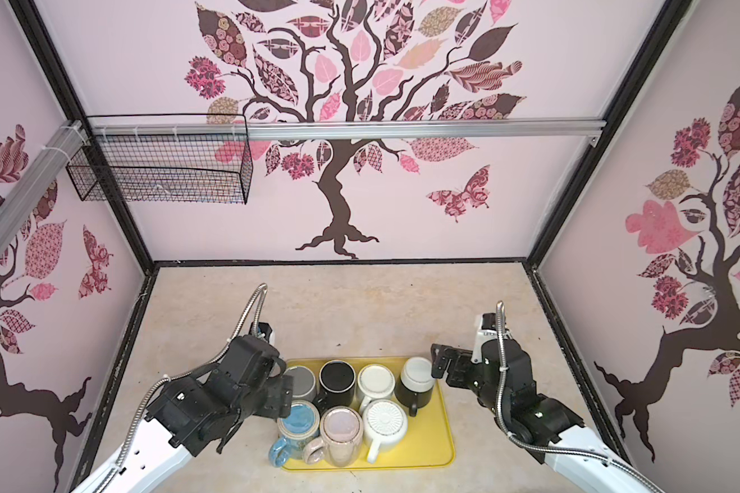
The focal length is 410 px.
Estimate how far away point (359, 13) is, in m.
0.78
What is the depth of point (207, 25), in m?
0.79
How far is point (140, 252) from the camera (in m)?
1.19
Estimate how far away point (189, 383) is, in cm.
49.8
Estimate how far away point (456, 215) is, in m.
1.19
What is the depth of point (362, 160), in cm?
104.5
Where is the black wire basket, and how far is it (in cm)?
(120, 156), 96.6 cm
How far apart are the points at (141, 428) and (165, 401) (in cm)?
3.8
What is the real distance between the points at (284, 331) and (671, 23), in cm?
102.6
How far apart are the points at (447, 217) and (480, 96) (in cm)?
34.6
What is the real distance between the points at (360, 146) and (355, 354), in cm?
51.7
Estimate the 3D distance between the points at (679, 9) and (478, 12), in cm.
36.6
